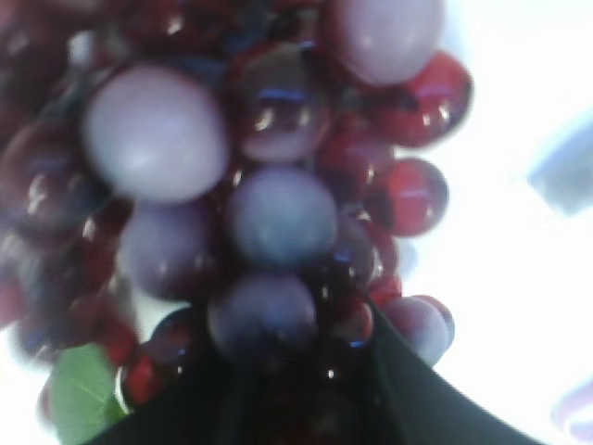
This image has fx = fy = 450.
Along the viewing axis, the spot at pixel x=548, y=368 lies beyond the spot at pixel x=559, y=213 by 4.0 centimeters.
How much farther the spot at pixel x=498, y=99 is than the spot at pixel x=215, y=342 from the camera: 3.6 centimeters.
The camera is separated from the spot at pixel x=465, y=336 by 17.3 centimeters.
